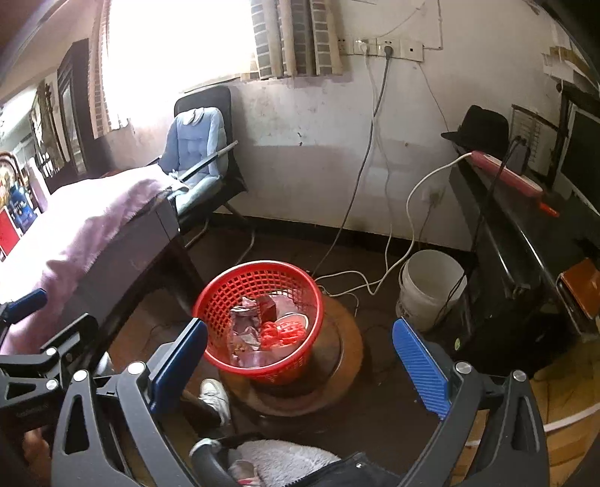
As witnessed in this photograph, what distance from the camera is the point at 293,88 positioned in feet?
2.540

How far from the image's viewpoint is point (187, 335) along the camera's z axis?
0.087 m

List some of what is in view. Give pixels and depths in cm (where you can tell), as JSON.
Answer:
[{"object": "white bucket", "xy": [431, 292]}, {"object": "round wooden stand", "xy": [337, 359], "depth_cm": 43.2}]

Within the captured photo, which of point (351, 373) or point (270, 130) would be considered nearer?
point (351, 373)

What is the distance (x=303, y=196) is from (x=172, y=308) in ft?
2.950

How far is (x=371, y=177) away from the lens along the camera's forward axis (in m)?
0.948

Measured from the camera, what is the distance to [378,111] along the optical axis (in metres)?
0.734

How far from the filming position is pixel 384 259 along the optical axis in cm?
117.6

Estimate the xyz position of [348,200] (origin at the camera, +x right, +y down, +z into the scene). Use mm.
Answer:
(222, -260, 1075)

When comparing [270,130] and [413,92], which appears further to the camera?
[270,130]

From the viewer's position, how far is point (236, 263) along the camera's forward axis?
48.69 inches

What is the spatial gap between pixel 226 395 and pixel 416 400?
718 millimetres

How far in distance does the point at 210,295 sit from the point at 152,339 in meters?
0.859

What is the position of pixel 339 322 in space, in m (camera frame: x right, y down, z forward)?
(0.083, 0.150, 0.491)

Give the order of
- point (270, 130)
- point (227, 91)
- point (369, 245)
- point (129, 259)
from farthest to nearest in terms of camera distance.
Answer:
point (369, 245) → point (270, 130) → point (227, 91) → point (129, 259)

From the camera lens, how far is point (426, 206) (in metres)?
0.935

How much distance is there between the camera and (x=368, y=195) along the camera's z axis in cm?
101.4

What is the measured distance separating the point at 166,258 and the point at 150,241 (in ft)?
0.218
